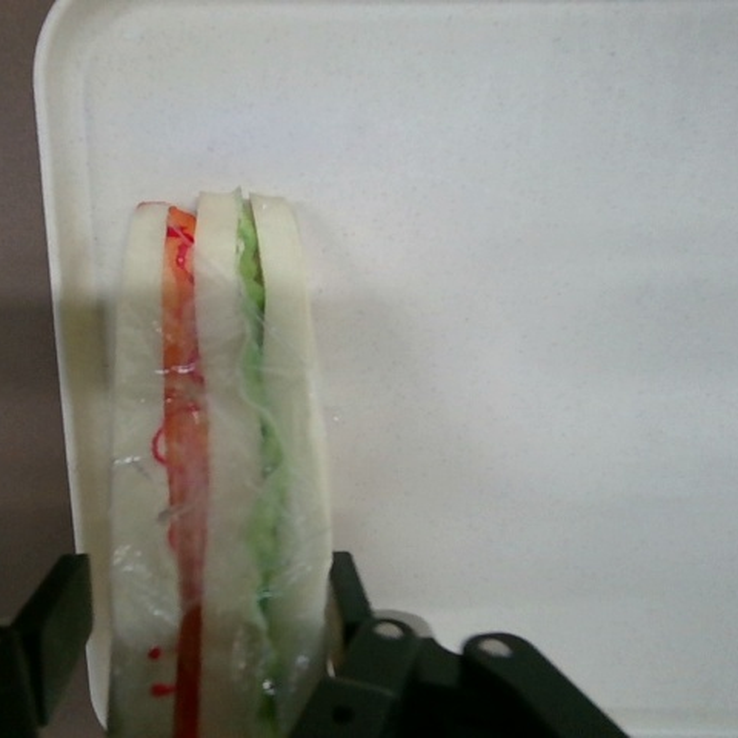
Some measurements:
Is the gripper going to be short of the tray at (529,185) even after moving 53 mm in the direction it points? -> No
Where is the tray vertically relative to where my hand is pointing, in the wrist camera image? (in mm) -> Up by 106 mm
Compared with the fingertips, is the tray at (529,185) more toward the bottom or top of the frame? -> Top
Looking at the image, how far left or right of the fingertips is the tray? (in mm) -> Right by 87 mm
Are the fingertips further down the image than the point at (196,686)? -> No
